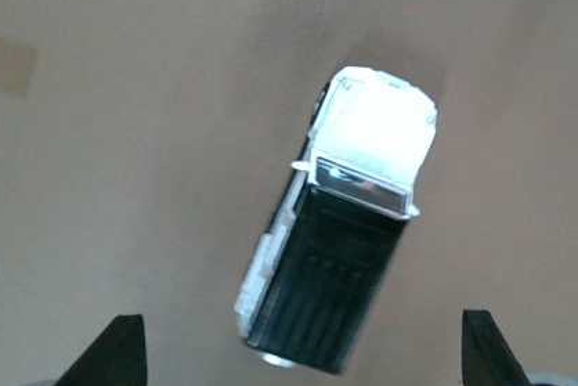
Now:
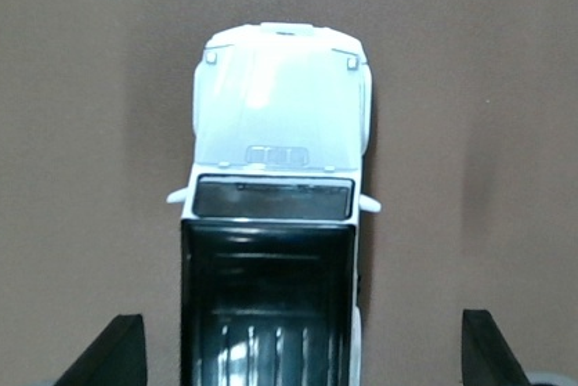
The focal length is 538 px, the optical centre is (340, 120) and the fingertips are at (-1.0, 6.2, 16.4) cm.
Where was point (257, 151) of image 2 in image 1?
[356, 154]
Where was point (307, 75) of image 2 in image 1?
[401, 118]
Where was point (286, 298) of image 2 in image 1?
[356, 249]
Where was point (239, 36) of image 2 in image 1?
[366, 76]
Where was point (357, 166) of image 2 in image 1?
[411, 184]
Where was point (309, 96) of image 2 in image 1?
[398, 131]
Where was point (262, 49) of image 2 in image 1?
[379, 91]
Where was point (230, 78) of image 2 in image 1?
[355, 101]
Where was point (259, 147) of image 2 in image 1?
[357, 152]
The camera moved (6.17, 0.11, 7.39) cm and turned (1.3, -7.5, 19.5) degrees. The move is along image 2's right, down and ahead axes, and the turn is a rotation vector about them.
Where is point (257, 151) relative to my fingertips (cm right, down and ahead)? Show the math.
Same point in image 1: (356, 154)
Lens distortion: small
With the camera's turn undone = (356, 154) rotated by (-1.3, 7.5, -19.5) degrees = (439, 147)
Shift in x = 439 - 257 = 182 px
Pixels from centre = 439 - 340 = 99 px
Depth = (focal length * move right - pixels from centre * move ahead) / shift = (538 * 6.17 - 99 * 7.39) / 182 = (3319.46 - 731.61) / 182 = 2587.85 / 182 = 14.2 cm
Right of the camera = (x - centre x) * depth / focal length = (257 - 340) * 14.2 / 538 = -2.2 cm
Down from the camera = (y - centre y) * depth / focal length = (151 - 120) * 14.2 / 538 = 0.8 cm
Offset = (right, down, depth) - fingertips = (-2.2, 0.8, 14.2) - (-1.0, 6.2, 16.4) = (-1.2, -5.4, -2.2) cm
Between the fingers? no
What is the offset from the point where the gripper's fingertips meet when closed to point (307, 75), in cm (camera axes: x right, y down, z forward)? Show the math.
Same point in image 1: (401, 118)
Lens distortion: small
With the camera's turn undone = (401, 118) rotated by (-1.3, 7.5, -19.5) degrees = (470, 97)
Shift in x = 470 - 307 = 163 px
Pixels from centre = 470 - 340 = 130 px
Depth = (focal length * move right - pixels from centre * move ahead) / shift = (538 * 6.17 - 130 * 7.39) / 163 = (3319.46 - 960.7) / 163 = 2358.76 / 163 = 14.5 cm
Right of the camera = (x - centre x) * depth / focal length = (307 - 340) * 14.5 / 538 = -0.9 cm
Down from the camera = (y - centre y) * depth / focal length = (75 - 120) * 14.5 / 538 = -1.2 cm
Offset = (right, down, depth) - fingertips = (-0.9, -1.2, 14.5) - (-1.0, 6.2, 16.4) = (0.1, -7.4, -1.9) cm
Between the fingers? no
